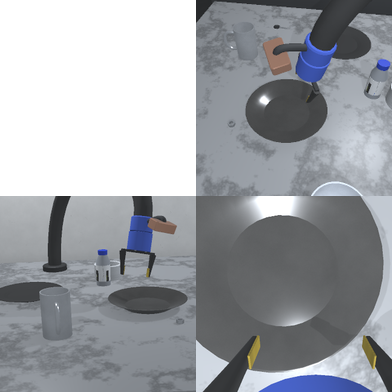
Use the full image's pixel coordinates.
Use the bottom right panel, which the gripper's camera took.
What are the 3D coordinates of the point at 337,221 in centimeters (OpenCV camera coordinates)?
(4.6, -7.5, 18.2)

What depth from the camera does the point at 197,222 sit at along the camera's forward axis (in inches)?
6.19

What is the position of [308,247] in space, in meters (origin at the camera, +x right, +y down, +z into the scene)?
(0.016, -0.049, 0.190)

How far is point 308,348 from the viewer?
0.202 metres

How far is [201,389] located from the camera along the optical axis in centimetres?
20.8

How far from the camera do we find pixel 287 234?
0.184m

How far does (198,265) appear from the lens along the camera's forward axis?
16.9 centimetres

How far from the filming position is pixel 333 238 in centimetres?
19.0

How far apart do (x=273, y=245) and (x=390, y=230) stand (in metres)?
0.139

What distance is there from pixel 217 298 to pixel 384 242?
0.641 ft

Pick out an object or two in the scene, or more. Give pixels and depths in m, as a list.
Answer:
- plate [274, 274]: 0.190 m

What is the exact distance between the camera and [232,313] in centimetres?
18.8

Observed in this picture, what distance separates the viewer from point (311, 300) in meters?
0.203
